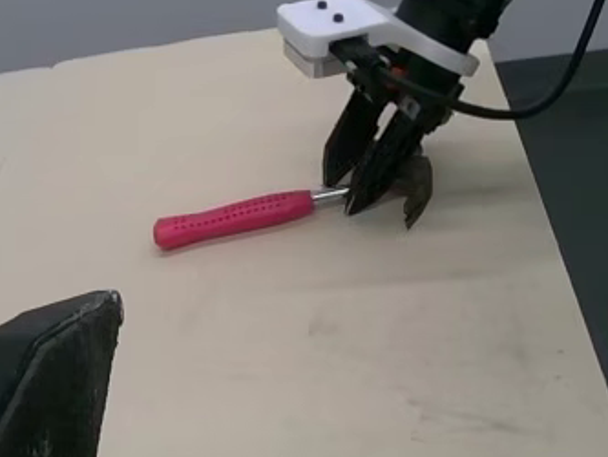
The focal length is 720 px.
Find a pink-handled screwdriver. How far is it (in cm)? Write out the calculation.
Pixel: (267, 211)
Edge pixels: (153, 237), (346, 194)
Size in pixels = sqrt((346 - 153)**2 + (237 - 194)**2) = 198 px
Real size ~ 12.4 cm
Depth = focal length * real size / size in pixels = 720 * 12.4 / 198 = 45.1 cm
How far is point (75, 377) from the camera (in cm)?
8.3
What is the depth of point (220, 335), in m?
0.398
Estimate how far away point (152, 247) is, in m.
0.463
